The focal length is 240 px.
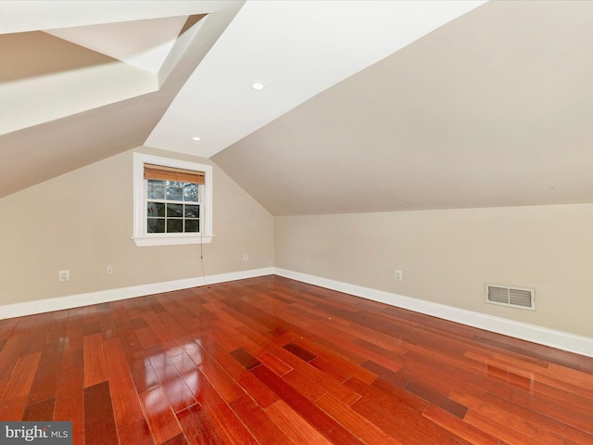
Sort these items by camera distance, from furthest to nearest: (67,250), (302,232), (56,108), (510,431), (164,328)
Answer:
(302,232), (67,250), (164,328), (56,108), (510,431)

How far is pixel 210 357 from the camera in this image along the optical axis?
1827mm

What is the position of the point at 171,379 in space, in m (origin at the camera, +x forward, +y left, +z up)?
(1.56, 0.82, -1.03)

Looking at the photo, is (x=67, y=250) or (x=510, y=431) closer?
(x=510, y=431)

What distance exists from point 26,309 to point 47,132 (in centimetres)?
229

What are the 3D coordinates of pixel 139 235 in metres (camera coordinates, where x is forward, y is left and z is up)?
(3.32, 2.19, -0.17)

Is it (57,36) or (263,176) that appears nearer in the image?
(57,36)

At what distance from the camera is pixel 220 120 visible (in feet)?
8.08

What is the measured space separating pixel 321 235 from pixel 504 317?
2.41 metres

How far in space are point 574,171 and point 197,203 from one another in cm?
426

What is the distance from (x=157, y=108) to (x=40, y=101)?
866 mm

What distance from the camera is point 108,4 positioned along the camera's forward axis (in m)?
0.83

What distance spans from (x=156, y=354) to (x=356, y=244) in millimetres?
2617

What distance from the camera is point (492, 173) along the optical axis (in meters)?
1.95

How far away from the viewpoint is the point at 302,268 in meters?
4.24

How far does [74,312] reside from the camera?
2701 mm

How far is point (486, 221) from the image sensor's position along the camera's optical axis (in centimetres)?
233

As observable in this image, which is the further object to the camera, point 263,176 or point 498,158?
point 263,176

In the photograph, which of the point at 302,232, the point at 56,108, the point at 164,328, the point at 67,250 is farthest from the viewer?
the point at 302,232

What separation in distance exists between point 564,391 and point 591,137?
5.10 ft

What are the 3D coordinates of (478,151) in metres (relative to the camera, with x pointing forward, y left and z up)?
(1.81, -1.38, 0.54)

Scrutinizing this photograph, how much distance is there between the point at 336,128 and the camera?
219 cm

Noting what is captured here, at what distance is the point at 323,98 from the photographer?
1.94 m
